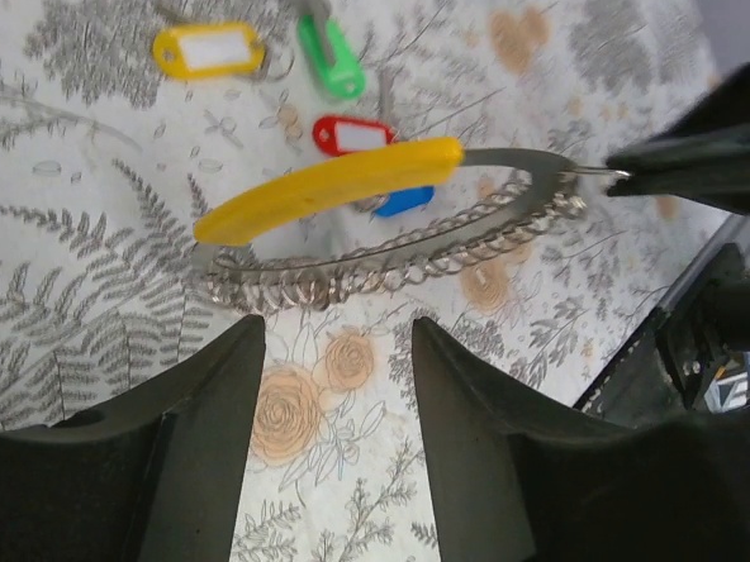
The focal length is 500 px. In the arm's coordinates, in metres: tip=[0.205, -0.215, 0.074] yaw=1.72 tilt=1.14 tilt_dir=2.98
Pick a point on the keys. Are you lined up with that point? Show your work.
Keys: at (351, 134)
Where the gripper would land, going straight down: (247, 331)
Gap right in the image ≈ 0.050 m
Gap up in the image ≈ 0.099 m
Image right, in the arm's axes = (cos(yaw), sin(yaw)) = (cos(1.72), sin(1.72)) = (-0.149, 0.989)
Image up, in the arm's axes = (-sin(yaw), cos(yaw)) = (-0.989, -0.149)
Move = gap right × image right + gap up × image up = 0.050 × (-0.149, 0.989) + 0.099 × (-0.989, -0.149) = (-0.105, 0.035) m
Target = tip + move = (0.205, -0.215) + (-0.105, 0.035) = (0.100, -0.180) m
Distance to move = √((-0.105)² + 0.035²) = 0.111 m
Lined up (within 0.02 m)? 0.111 ≥ 0.02, so no
